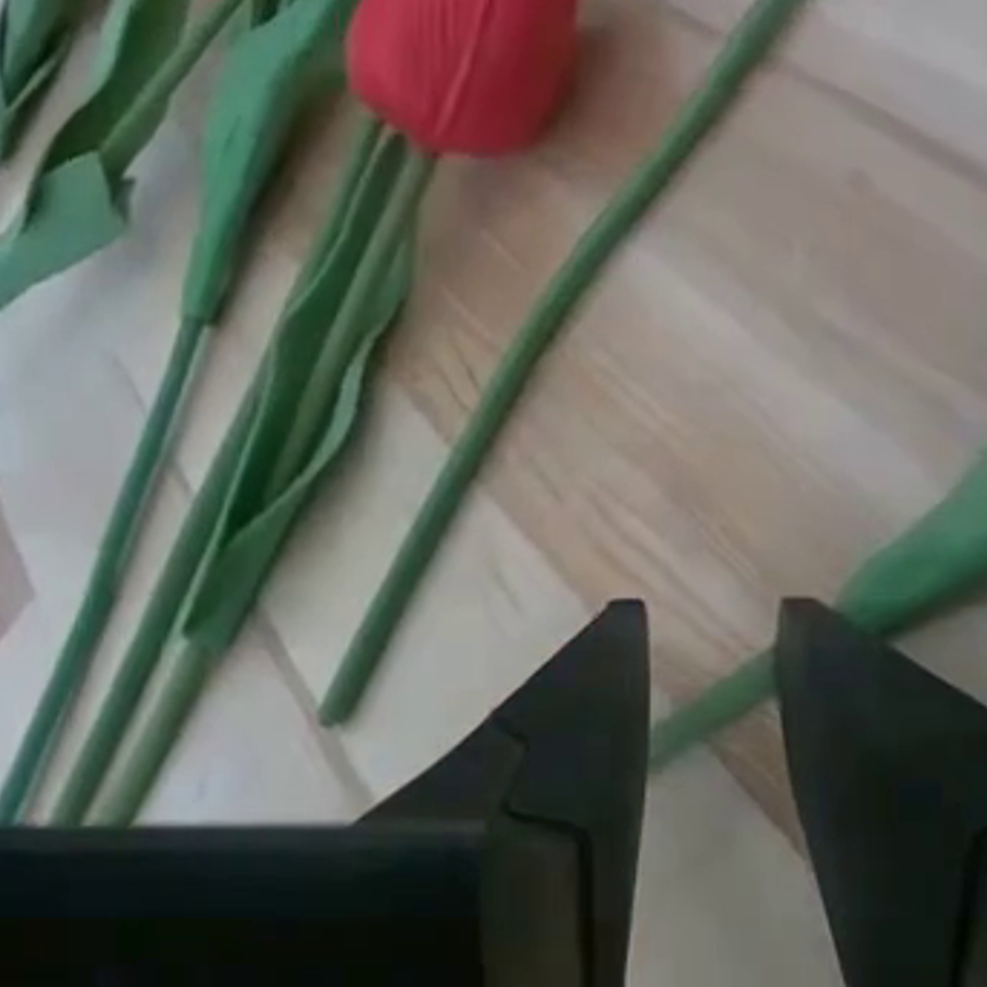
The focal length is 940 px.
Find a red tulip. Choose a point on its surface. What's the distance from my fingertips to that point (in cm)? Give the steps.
Where the fingertips would meet: at (715, 633), depth ≈ 10.9 cm
Red tulip: at (464, 21), depth ≈ 13.5 cm
Ahead = object depth − fingertip depth = 13.5 − 10.9 = 2.6 cm
Right of the fingertips ≈ -3.4 cm
Down from the fingertips ≈ -8.4 cm
Distance = √(ahead² + right² + down²) = √(2.6² + (-3.4)² + (-8.4)²) = 9.4 cm
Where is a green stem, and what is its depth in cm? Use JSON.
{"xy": [715, 99], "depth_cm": 14.2}
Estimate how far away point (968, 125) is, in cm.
12.2
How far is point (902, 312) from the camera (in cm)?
12.0
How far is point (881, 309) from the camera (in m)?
0.12
